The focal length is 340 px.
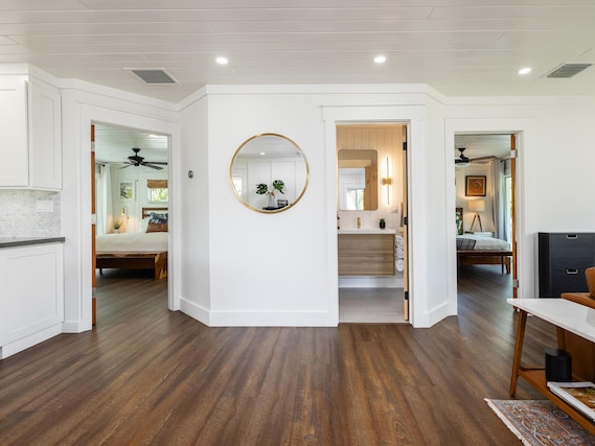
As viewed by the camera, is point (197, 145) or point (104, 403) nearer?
point (104, 403)

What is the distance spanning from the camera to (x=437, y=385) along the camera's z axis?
2257 millimetres

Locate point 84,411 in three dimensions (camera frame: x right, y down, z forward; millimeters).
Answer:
(-1233, 1086, 1935)

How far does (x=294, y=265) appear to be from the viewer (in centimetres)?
348

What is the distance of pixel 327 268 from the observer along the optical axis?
11.4 ft

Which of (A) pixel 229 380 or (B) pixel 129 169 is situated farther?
(B) pixel 129 169

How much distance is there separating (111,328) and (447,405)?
308 centimetres

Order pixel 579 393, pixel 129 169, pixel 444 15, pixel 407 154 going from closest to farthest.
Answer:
pixel 579 393 < pixel 444 15 < pixel 407 154 < pixel 129 169

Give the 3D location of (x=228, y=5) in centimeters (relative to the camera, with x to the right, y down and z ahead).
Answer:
(-44, -137, 215)

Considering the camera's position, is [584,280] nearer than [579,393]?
No

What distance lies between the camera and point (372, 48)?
2.74m

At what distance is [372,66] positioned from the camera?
3.07 meters

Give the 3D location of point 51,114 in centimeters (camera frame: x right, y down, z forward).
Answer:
(-232, -103, 316)

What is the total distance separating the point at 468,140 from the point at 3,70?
6.83 m

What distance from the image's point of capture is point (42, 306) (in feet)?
9.81

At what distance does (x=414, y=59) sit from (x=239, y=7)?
5.12ft

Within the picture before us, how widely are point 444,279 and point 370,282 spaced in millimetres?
1557

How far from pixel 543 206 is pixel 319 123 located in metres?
2.76

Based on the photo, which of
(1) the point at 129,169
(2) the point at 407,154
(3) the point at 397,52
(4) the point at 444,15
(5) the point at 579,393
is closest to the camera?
(5) the point at 579,393

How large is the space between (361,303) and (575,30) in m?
3.26

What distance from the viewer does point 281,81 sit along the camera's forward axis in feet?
11.0

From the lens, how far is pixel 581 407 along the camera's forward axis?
1.61 meters

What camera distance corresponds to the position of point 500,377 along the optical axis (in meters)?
2.37
